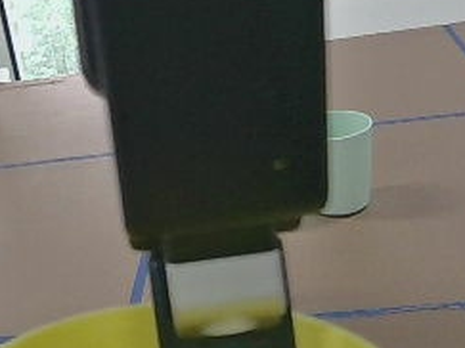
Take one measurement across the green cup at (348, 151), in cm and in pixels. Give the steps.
Real size ~ 10.1 cm
Edges: (346, 215), (350, 112)
Size in pixels = sqrt((350 - 346)**2 + (215 - 112)**2) = 103 px
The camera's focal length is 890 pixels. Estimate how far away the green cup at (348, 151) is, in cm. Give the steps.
Distance from the camera = focal length * real size / size in pixels = 890 * 10.1 / 103 = 87.3 cm
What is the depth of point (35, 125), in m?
1.27
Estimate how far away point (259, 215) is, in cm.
12.2
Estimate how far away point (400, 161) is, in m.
0.94
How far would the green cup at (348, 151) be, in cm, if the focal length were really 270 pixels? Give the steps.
Distance from the camera = focal length * real size / size in pixels = 270 * 10.1 / 103 = 26.5 cm
